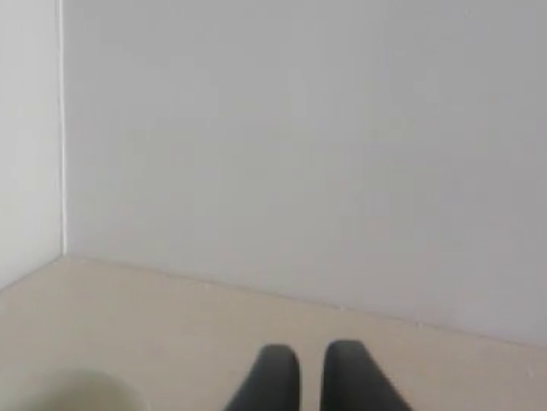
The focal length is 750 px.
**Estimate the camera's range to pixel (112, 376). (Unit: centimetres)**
Around 48cm

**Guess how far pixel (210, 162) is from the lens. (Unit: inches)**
Around 29in

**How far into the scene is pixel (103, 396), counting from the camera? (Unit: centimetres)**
Around 48cm

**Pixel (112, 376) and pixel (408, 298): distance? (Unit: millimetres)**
Around 323mm

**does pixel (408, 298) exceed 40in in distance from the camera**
No

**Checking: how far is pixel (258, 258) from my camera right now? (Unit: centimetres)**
Around 74cm

